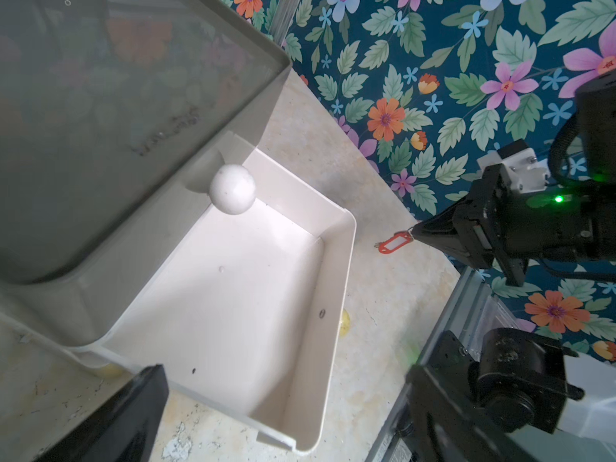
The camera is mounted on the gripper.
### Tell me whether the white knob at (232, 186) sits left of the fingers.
yes

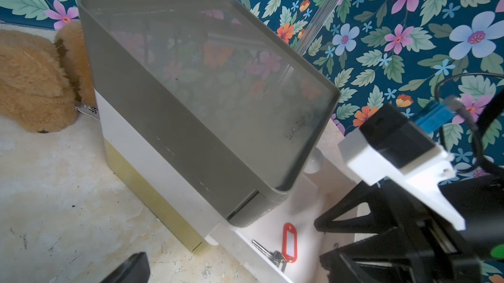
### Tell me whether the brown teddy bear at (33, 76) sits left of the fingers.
yes

